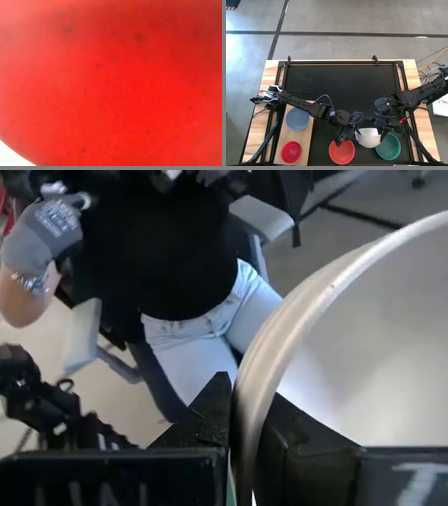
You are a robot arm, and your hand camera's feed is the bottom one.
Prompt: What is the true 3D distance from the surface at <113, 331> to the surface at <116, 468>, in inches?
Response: Roughly 38.1 in

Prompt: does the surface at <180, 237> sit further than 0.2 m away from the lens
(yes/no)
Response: Yes

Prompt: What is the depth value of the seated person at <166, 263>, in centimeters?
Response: Roughly 63.1 cm

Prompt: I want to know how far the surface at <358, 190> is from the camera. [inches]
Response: Roughly 80.8 in

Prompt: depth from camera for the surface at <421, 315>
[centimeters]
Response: Roughly 14.1 cm

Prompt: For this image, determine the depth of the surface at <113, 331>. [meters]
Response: Roughly 0.940 m

